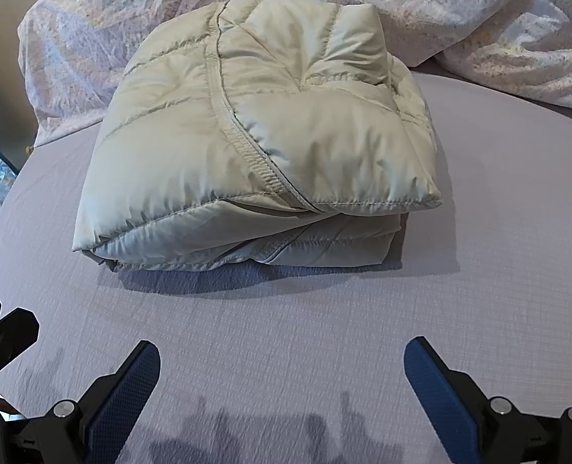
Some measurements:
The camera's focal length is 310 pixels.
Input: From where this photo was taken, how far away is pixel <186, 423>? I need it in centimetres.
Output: 18.7 cm.
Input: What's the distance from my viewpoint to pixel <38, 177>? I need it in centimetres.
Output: 41.5 cm.
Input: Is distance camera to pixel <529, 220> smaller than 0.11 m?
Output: No.
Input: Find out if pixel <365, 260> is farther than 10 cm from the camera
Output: Yes.
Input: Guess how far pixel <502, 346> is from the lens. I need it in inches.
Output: 6.5 in.
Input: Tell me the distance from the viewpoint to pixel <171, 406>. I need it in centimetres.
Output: 19.5 cm.
